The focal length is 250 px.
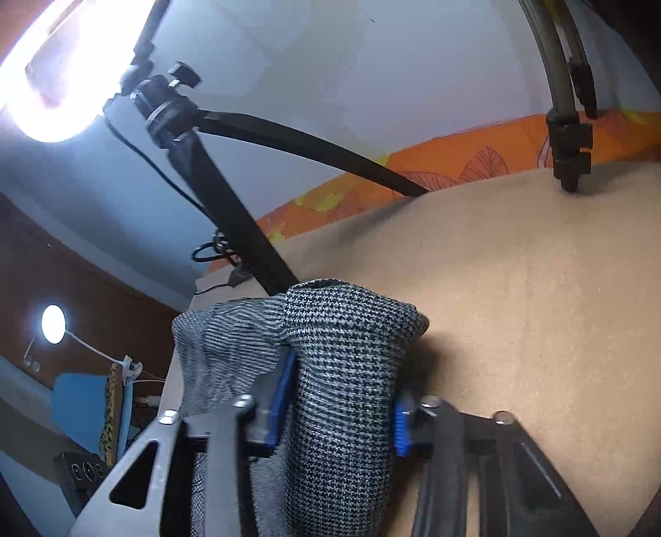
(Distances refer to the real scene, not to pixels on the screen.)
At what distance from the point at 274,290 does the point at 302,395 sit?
0.078 meters

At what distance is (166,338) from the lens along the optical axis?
124.5cm

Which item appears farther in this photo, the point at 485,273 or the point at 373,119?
the point at 373,119

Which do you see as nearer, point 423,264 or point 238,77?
point 423,264

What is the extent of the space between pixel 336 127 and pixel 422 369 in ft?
0.717

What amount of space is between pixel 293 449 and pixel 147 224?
0.737 m

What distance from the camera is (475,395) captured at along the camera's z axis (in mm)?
92

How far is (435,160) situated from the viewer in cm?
18.0

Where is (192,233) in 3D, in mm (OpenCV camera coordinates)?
(-349, -128, 549)

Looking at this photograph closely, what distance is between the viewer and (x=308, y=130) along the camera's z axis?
223 mm

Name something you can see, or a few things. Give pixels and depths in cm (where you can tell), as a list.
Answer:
- black tripod (231,207): 13.1 cm
- pants (347,372): 9.1 cm
- bright ring light (54,74)
- orange patterned cloth (455,165): 16.4 cm
- tan table (537,310): 8.8 cm

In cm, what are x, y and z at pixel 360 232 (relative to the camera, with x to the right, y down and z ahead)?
(2.1, -4.2, 20.0)

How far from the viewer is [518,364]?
0.084 meters

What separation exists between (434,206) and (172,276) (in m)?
1.226

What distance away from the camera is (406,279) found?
0.149 meters

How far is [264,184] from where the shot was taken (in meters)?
0.336

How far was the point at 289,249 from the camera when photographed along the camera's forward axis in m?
0.269
